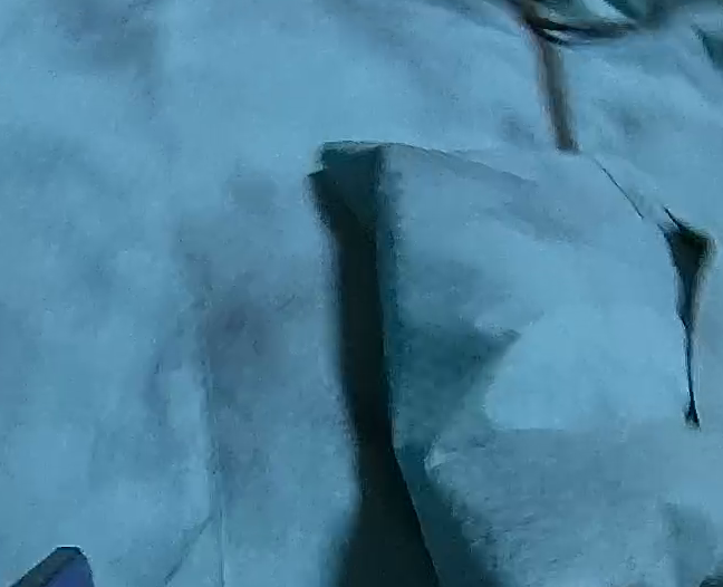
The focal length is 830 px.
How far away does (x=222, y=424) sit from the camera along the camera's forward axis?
7.99 inches

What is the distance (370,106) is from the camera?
1.015ft

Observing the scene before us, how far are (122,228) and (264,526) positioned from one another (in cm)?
9.7

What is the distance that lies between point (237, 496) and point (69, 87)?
15.3cm

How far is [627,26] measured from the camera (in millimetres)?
415

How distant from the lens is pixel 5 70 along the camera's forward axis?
25.3 centimetres

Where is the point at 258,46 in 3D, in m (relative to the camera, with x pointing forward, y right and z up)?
(0.313, -0.039, 0.097)

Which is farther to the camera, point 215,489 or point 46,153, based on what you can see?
point 46,153

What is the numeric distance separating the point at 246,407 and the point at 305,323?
3.3cm

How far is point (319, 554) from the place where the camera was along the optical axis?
18.7cm

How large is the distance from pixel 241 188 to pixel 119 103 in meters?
0.053

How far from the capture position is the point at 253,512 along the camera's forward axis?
190 mm

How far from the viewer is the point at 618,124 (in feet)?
1.161

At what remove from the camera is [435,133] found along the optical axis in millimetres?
306

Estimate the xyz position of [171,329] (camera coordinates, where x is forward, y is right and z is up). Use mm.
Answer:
(216, -50, -9)

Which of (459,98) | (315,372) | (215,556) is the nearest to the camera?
(215,556)

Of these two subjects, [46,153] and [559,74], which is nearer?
[46,153]

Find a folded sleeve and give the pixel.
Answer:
(549, 348)
